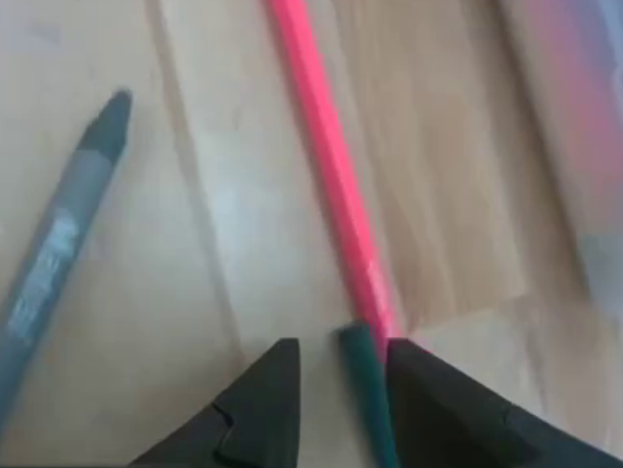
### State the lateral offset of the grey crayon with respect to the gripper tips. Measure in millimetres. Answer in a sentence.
Compared with the fingertips, the grey crayon sits off to the side by 58 mm to the left.

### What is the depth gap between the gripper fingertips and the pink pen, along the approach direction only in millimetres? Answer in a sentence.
Counting only the direction the gripper points, the pink pen is ahead of the jaw tips by 31 mm.

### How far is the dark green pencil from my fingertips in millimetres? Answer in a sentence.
From the fingertips, the distance to the dark green pencil comes to 15 mm.

